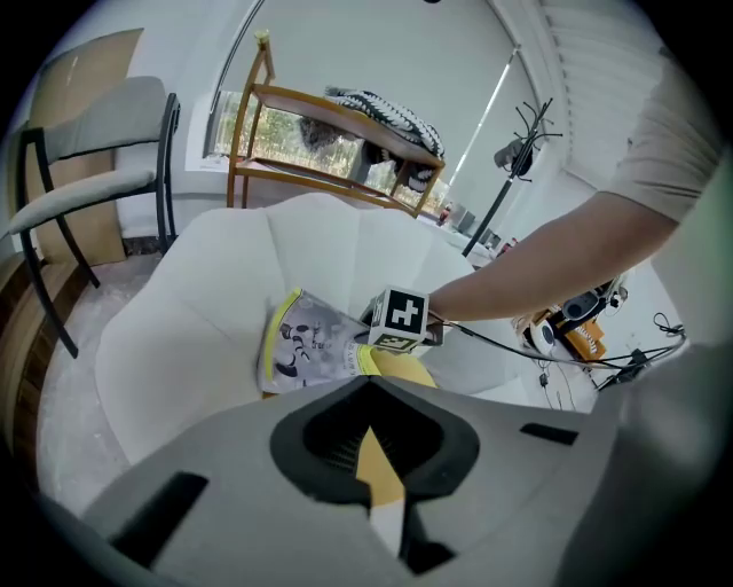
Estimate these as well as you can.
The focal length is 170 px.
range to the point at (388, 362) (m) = 0.423
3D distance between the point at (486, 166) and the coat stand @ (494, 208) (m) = 0.769
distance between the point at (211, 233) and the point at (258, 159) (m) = 0.535
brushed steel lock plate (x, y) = can't see any brushed steel lock plate
